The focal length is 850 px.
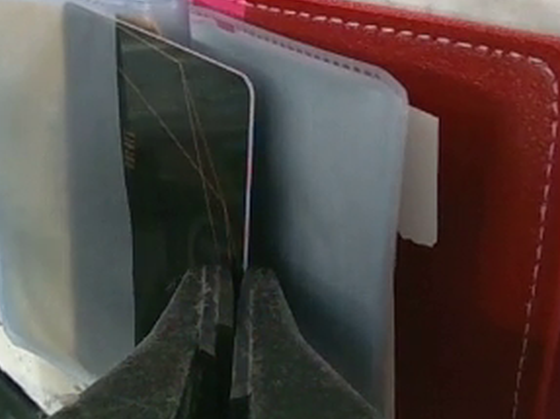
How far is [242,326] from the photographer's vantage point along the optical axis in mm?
112

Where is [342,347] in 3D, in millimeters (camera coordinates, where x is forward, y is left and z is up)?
(139, -10, -23)

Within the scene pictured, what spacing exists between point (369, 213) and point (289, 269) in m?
0.022

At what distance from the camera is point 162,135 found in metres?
0.153

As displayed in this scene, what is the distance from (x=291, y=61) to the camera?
0.131 meters

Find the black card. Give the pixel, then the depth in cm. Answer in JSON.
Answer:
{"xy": [186, 145], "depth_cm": 15.0}

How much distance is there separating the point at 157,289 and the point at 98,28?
0.052 m

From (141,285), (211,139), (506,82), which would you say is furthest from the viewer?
(141,285)

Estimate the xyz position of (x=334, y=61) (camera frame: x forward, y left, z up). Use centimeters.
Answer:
(12.7, -0.8, 2.2)

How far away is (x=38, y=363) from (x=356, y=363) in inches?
5.13

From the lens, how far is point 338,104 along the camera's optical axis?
12.6cm

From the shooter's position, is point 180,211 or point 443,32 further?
point 180,211

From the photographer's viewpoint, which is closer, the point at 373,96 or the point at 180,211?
the point at 373,96

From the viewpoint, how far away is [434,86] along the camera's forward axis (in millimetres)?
122

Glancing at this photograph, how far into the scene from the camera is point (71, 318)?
0.650ft

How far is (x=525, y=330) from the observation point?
12.3 cm

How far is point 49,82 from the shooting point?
17.6 cm

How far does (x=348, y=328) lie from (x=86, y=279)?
74mm
